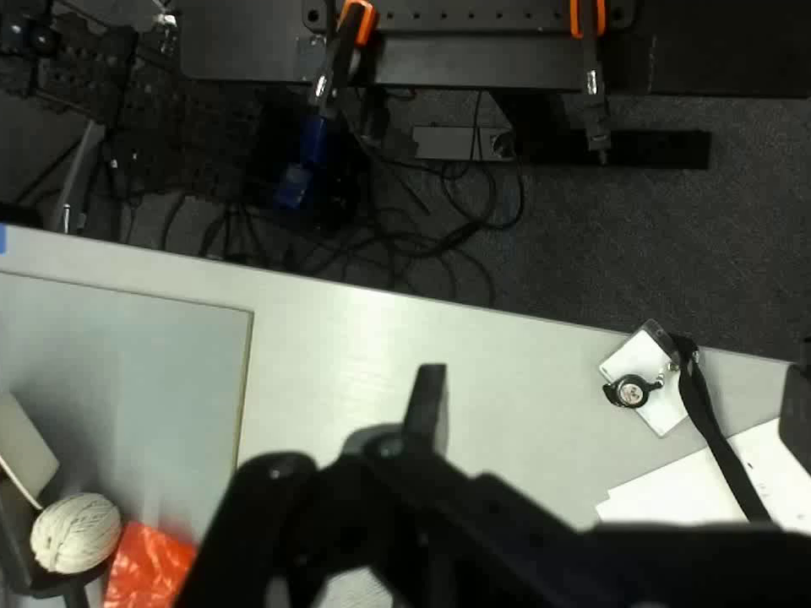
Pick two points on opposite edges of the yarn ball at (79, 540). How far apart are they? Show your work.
True size ≈ 7.7 cm
Edge pixels: (62, 500), (91, 568)
Size in pixels = √((91 − 62)² + (568 − 500)²) = 74 px
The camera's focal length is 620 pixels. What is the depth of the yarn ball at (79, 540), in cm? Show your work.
Depth = focal length × true size / size in pixels = 620 × 7.7 / 74 = 64.5 cm
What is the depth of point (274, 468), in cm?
10.6
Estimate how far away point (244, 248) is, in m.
1.540
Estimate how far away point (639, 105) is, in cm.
127.9
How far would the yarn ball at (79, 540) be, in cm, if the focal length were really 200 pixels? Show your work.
Depth = focal length × true size / size in pixels = 200 × 7.7 / 74 = 20.8 cm
